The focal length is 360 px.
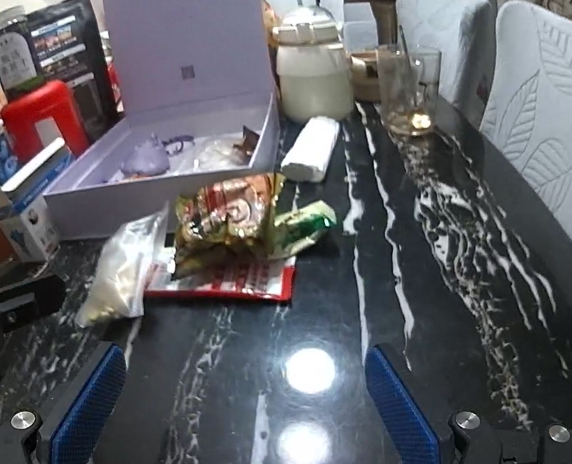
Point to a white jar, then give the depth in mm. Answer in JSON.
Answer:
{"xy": [314, 76], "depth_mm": 422}

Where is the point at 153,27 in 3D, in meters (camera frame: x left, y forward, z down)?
(0.172, 0.402, -0.283)

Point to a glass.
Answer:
(406, 97)

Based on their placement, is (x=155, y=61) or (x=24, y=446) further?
(x=155, y=61)

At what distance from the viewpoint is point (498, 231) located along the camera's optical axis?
0.886 feet

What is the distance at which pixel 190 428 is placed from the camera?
0.17m

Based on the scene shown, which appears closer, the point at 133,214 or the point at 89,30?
the point at 133,214

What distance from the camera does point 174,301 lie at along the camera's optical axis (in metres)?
0.25

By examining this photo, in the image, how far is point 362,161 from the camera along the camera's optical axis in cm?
38.6

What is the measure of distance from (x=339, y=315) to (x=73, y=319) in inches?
7.99

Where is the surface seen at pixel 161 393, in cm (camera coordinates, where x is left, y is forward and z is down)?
(7.2, 18.6, 9.6)

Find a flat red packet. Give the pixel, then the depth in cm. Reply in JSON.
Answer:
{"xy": [236, 284], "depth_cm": 24.1}

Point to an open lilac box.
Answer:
[161,195]

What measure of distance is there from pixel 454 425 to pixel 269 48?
1.584 feet

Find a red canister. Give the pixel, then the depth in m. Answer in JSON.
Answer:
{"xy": [45, 128], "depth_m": 0.331}

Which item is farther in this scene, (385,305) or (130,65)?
(130,65)

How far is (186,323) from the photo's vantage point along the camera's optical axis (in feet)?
0.75

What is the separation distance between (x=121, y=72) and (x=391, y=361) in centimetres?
50.4

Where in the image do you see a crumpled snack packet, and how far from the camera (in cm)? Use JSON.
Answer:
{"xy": [230, 218], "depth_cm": 23.8}

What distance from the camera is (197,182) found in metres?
0.28

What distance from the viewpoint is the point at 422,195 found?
32.1 cm

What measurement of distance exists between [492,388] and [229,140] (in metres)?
0.38

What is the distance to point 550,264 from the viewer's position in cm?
23.1
